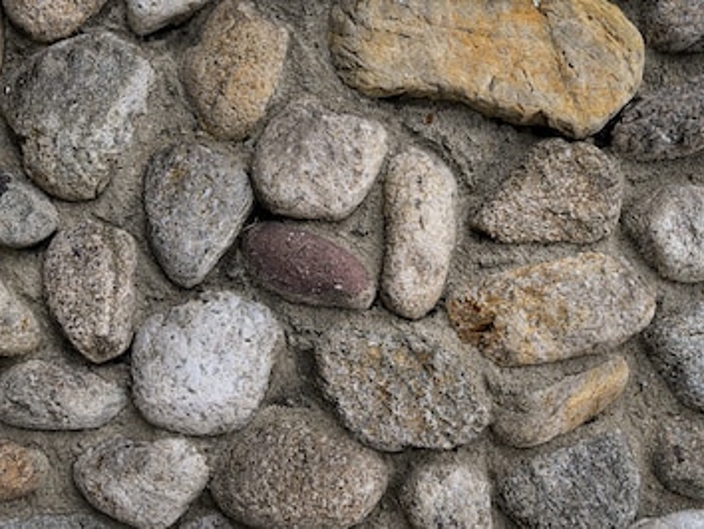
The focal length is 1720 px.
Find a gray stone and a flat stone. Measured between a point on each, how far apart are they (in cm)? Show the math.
Gray stone: pixel (703, 114), depth ≈ 164.4 cm
Flat stone: pixel (553, 309), depth ≈ 162.0 cm
Offset in the image plane ≈ 23.7 cm
Depth offset = 164.4 − 162.0 = 2.4 cm
Straight-line distance = √(offset in the image plane² + depth offset²) = √(23.7² + 2.4²) = 23.8 cm
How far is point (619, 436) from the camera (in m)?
1.69
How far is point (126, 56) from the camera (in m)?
1.60
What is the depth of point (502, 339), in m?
1.62
